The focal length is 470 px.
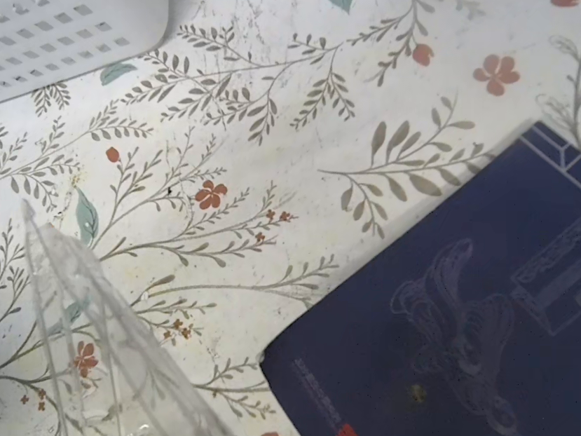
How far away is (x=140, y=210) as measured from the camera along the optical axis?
22.8 cm

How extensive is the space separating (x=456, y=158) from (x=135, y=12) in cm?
15.5

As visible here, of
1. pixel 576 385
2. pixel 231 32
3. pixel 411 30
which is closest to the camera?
pixel 576 385

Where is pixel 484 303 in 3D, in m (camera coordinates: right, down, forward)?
(0.062, 0.026, 0.151)

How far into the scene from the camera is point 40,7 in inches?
7.86

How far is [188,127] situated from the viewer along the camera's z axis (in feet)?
0.774

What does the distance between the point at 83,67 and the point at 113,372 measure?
0.484 ft

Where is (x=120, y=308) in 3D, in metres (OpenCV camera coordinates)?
(-0.077, 0.039, 0.210)

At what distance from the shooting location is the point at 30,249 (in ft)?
0.778

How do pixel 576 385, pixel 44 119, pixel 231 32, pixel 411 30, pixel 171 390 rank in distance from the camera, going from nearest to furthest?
pixel 576 385, pixel 171 390, pixel 411 30, pixel 231 32, pixel 44 119

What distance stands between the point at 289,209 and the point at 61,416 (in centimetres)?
13.2

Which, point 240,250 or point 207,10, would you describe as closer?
point 240,250

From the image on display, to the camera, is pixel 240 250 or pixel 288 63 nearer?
pixel 240 250

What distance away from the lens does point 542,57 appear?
0.193 m

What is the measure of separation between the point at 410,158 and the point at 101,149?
0.515 ft

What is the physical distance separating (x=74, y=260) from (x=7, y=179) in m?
0.074

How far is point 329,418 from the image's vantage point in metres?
0.142

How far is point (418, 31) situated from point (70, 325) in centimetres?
20.0

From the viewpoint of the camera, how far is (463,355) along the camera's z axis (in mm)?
145

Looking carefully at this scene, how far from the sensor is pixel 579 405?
5.27 inches

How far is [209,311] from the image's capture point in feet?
0.650

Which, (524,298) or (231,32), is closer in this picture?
(524,298)

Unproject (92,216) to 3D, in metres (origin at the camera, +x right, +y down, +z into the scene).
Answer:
(-0.099, 0.000, 0.235)
